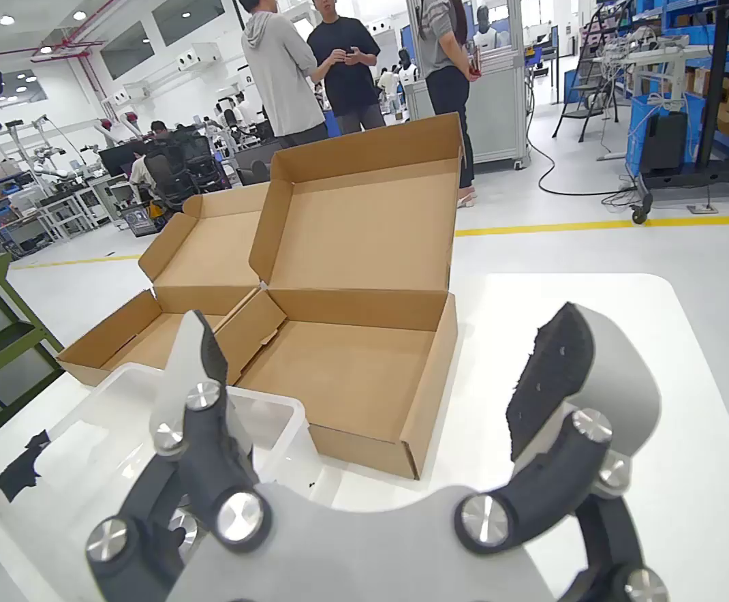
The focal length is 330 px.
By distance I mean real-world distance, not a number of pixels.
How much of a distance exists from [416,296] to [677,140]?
7.319ft

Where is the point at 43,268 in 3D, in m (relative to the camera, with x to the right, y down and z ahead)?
(-4.253, -0.429, 4.207)

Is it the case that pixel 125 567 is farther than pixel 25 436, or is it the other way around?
pixel 25 436

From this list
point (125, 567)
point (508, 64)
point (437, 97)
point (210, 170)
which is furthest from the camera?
point (210, 170)

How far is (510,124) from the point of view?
2.73 m

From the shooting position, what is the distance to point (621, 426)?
71 millimetres

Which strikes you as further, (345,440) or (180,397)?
(345,440)

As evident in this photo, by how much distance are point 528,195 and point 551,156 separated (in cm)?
97.4

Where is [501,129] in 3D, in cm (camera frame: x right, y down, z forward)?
(120.7, -153.7, 278.9)

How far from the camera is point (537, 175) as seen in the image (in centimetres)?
265.6

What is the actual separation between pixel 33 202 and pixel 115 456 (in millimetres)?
6947

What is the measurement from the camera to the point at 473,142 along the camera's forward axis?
296.7 cm

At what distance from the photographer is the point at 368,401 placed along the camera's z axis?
394mm

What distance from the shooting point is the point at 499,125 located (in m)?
2.78

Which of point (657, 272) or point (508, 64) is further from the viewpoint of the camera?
point (508, 64)

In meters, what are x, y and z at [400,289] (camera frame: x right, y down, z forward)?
(0.045, -0.015, 0.443)

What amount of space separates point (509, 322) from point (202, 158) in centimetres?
488.7

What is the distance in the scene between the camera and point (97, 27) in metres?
5.46

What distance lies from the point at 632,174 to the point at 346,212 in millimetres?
2542

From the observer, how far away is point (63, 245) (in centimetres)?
512.6

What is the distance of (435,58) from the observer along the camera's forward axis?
1.93 meters

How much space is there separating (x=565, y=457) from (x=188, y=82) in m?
7.56

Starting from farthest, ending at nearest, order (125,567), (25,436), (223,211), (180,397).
(223,211), (25,436), (180,397), (125,567)
